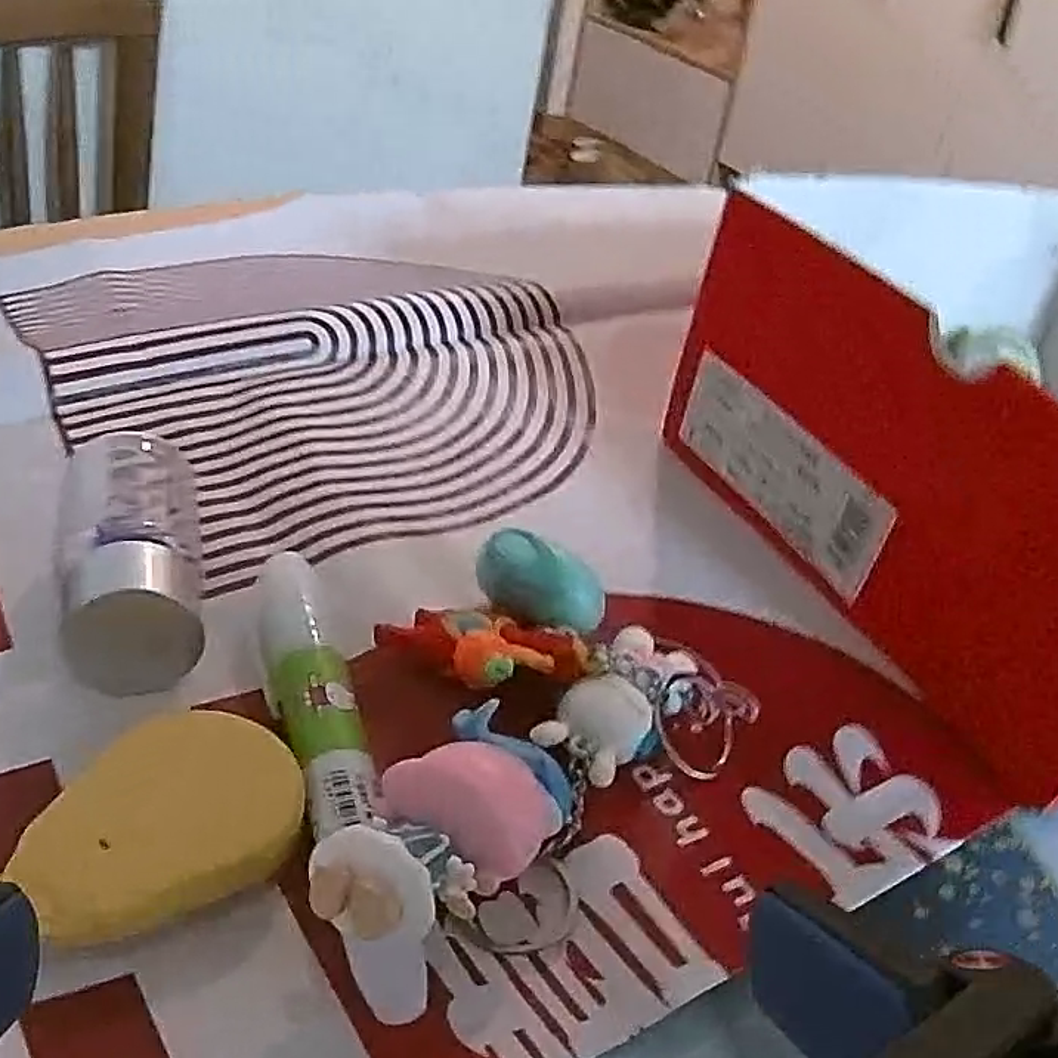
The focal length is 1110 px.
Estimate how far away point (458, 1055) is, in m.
0.229
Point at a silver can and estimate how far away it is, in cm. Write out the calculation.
Location: (126, 565)
Edge pixels: (57, 567), (199, 562)
Span in pixels = sqrt((199 - 57)**2 + (567 - 562)**2) = 142 px
Physical span ~ 3.8 cm
Distance = focal length * physical span / span in pixels = 1110 * 3.8 / 142 = 29.7 cm
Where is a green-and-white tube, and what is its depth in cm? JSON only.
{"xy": [314, 701], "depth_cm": 27.9}
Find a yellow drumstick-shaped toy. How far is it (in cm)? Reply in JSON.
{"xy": [161, 825], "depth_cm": 24.5}
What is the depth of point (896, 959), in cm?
10.2
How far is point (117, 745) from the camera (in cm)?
26.1
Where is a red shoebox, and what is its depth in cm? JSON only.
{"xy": [970, 516], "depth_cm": 30.0}
